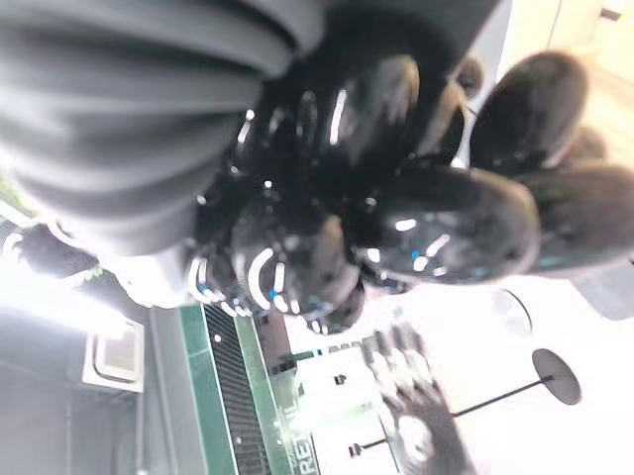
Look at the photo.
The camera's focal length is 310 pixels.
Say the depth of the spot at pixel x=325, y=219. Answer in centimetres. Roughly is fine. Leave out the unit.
7
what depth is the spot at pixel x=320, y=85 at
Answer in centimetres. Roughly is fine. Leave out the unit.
6
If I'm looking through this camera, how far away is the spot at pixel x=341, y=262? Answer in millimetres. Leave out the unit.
71
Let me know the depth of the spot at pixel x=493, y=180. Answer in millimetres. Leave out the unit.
62
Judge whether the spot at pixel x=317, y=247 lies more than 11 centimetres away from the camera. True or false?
False.
